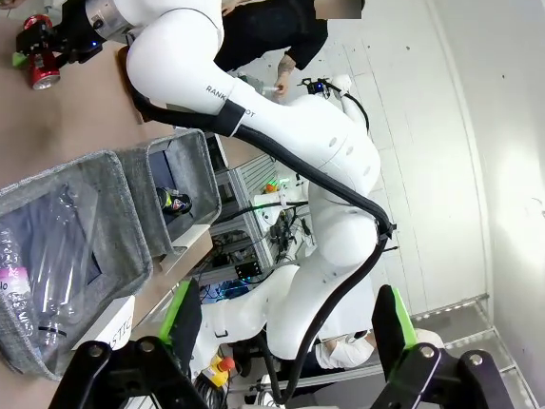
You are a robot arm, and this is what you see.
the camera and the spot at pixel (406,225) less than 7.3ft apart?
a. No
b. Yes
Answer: a. No
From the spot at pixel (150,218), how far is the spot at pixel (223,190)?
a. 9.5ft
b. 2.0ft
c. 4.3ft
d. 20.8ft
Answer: c. 4.3ft
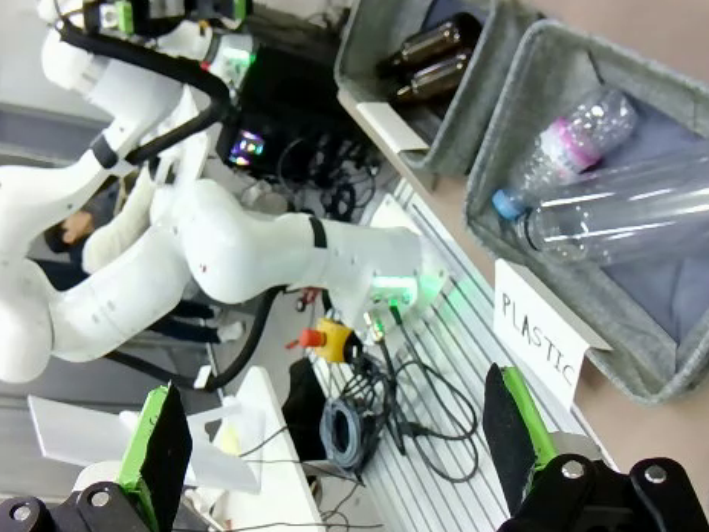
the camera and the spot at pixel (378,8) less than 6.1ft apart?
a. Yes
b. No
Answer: a. Yes
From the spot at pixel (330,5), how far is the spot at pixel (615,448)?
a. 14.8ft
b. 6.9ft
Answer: b. 6.9ft
